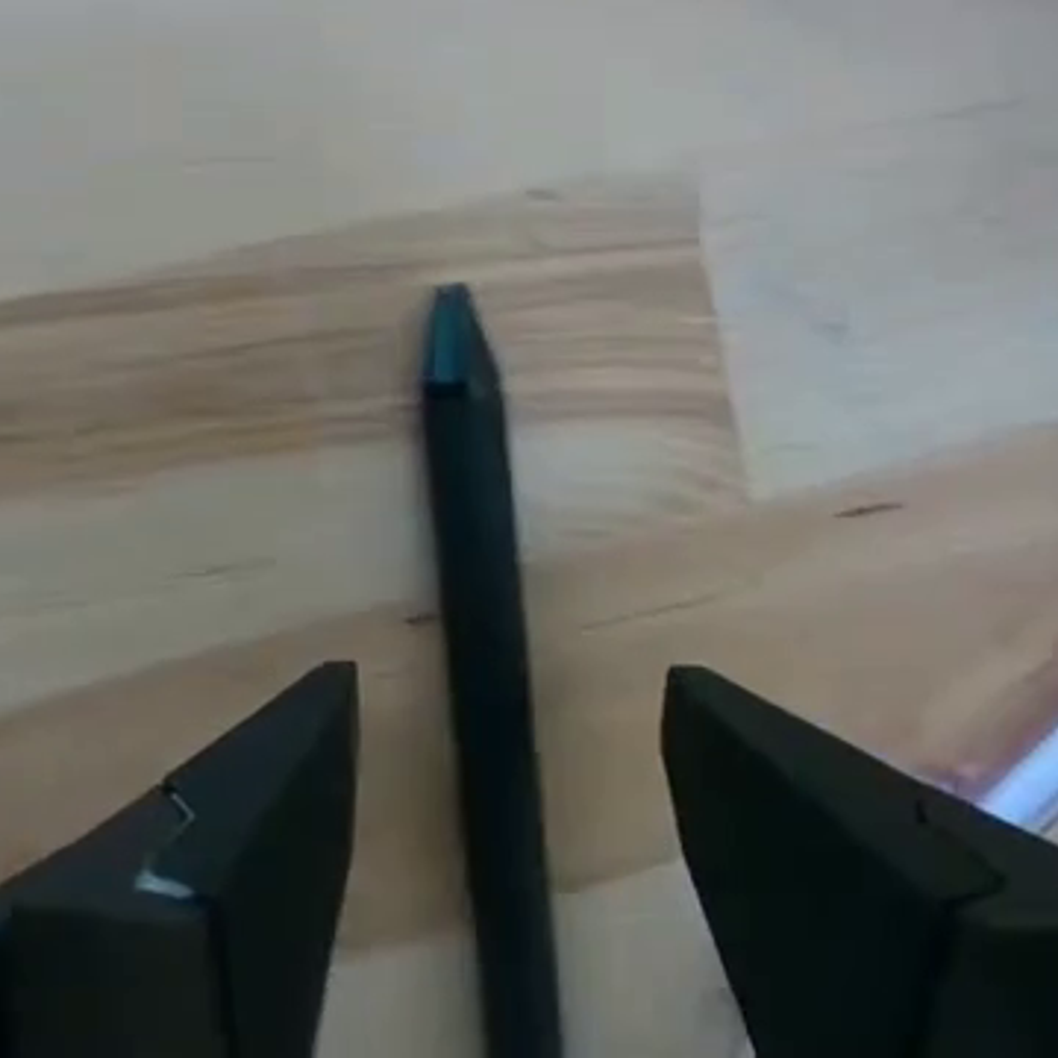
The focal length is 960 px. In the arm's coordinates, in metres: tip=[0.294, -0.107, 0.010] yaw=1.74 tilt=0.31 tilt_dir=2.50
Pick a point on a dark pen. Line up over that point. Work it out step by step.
Dark pen: at (477, 559)
Spot straight below the gripper: (496, 690)
Gap right in the image ~ -0.002 m
Gap up in the image ~ 0.017 m
Image right, in the arm's axes = (cos(yaw), sin(yaw)) = (cos(1.74), sin(1.74)) = (-0.168, 0.986)
Image up, in the arm's axes = (-sin(yaw), cos(yaw)) = (-0.986, -0.168)
Move = gap right * image right + gap up * image up = -0.002 * (-0.168, 0.986) + 0.017 * (-0.986, -0.168) = (-0.016, -0.005) m
New position = tip + move = (0.294, -0.107) + (-0.016, -0.005) = (0.278, -0.112) m
Length of the move = sqrt((-0.016)**2 + (-0.005)**2) = 0.017 m
Already lined up (within 0.02 m)? 0.017 < 0.02, so yes
